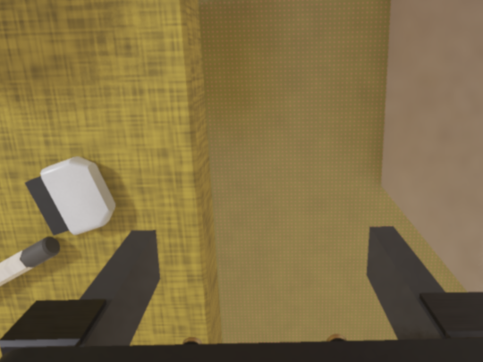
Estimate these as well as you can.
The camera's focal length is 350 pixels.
How far is the plug beyond where the jaws currently end, along the gripper axis?

11 millimetres

How far is the plug laterally from where the fingertips are?

left 86 millimetres

Alignment to the spot at pixel (61, 253), two components please: lateral and vertical.

left 102 millimetres, down 13 millimetres

Give the along-axis distance from the fingertip plane to the spot at pixel (12, 57).

22 millimetres

What vertical jog, in the gripper frame, puts the fingertips in line with the plug?

up 22 millimetres

